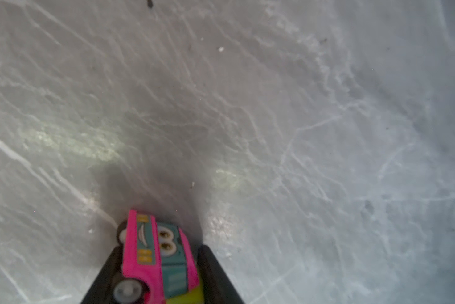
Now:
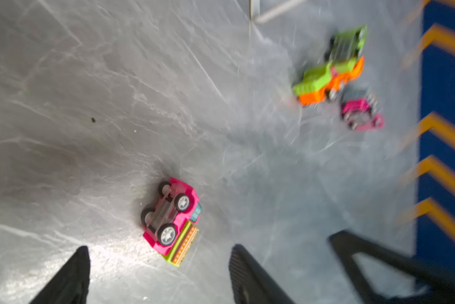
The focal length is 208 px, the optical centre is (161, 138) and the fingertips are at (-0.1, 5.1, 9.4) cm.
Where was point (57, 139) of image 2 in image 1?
[82, 22]
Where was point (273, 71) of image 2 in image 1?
out of view
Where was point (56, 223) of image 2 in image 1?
[57, 159]
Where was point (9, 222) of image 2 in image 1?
out of view
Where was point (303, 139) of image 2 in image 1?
out of view
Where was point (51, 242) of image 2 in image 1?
[47, 182]
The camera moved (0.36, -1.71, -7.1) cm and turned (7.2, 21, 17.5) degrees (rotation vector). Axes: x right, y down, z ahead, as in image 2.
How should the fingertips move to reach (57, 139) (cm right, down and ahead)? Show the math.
In image 1: (82, 22)
Lens distortion: small
Without the rotation = (82, 22) rotated by (-7.2, -21, -17.5) degrees = (-53, 75)
Disparity in x = -53 - 57 = -110 px
Pixels from centre = -53 - 161 = -214 px
Depth = (focal length × move right - pixels from centre × move ahead) / disparity = (208 × 0.36 - (-214) × (-7.1)) / (-110) = (74.88 - 1519.4) / (-110) = -1444.52 / (-110) = 13.1 cm
Right of the camera = (x - centre x) × depth / focal length = (57 - 161) × 13.1 / 208 = -6.5 cm
Down from the camera = (y - centre y) × depth / focal length = (139 - 138) × 13.1 / 208 = 0.1 cm
Offset = (right, down, depth) - fingertips = (-6.5, 0.1, 13.1) - (-0.1, 5.1, 9.4) = (-6.4, -5.0, 3.7) cm
Between the fingers? no
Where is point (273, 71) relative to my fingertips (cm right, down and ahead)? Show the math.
In image 1: out of view, so can't triangulate
Depth ≈ 21.7 cm
Right of the camera ≈ 11.8 cm
Down from the camera ≈ -6.6 cm
Offset = (right, down, depth) - fingertips = (11.8, -6.6, 21.7) - (-0.1, 5.1, 9.4) = (11.9, -11.7, 12.3) cm
Between the fingers? no
